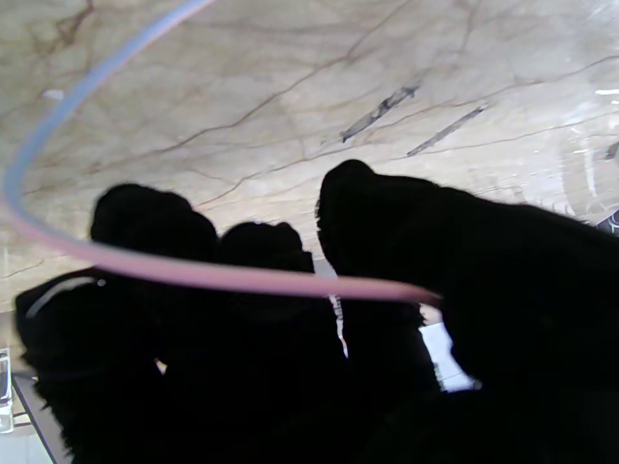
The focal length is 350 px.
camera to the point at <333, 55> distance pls 0.111m
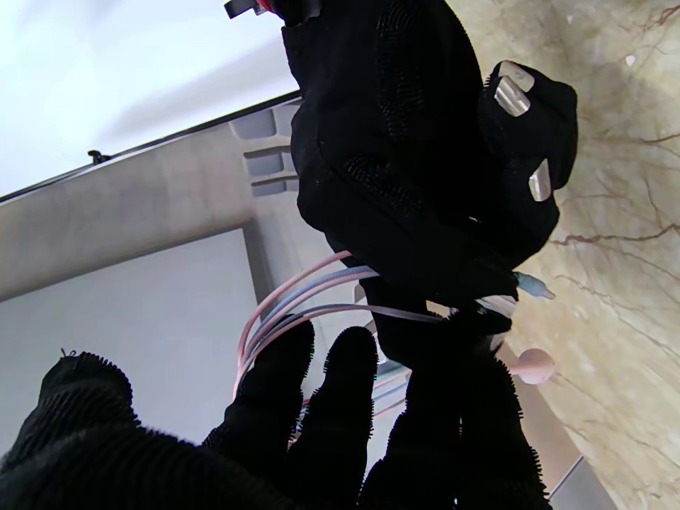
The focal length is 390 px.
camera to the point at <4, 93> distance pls 1.310m
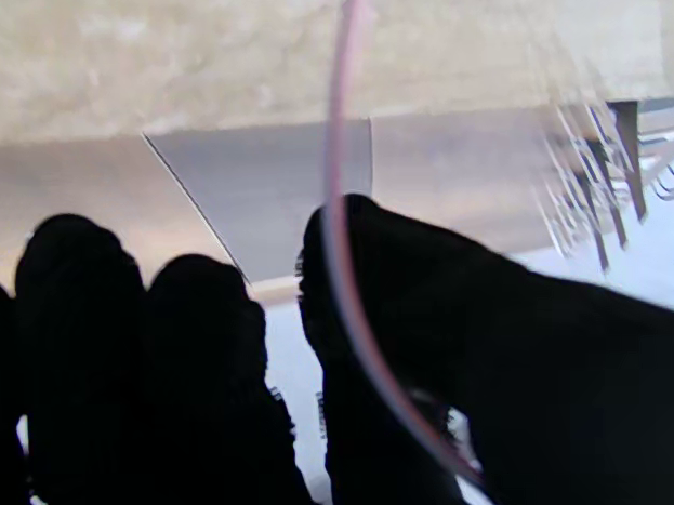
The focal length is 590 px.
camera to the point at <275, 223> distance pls 0.469m
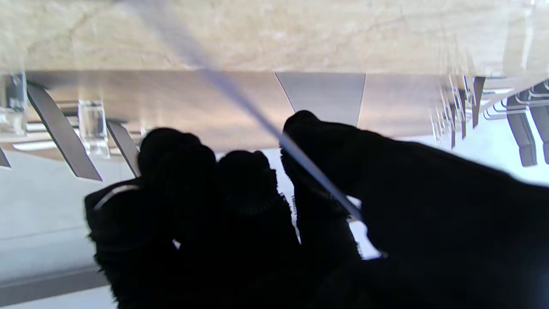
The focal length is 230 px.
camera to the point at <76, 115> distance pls 0.340m
